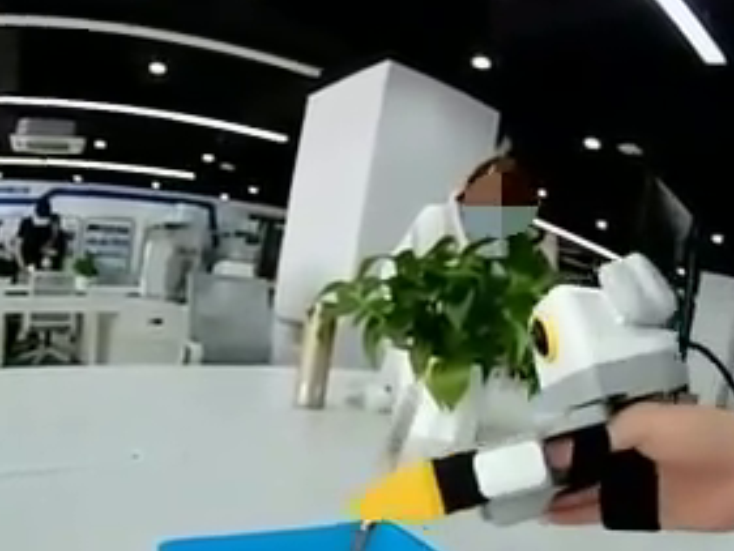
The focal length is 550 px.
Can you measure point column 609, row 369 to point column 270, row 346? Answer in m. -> Around 2.679 m.
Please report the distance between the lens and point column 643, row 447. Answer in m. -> Around 0.230 m.
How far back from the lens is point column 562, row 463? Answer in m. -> Around 0.234 m.
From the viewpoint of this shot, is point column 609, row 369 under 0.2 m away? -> No.
